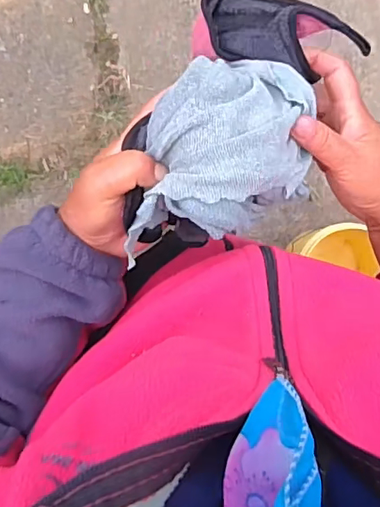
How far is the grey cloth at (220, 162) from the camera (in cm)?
34.9
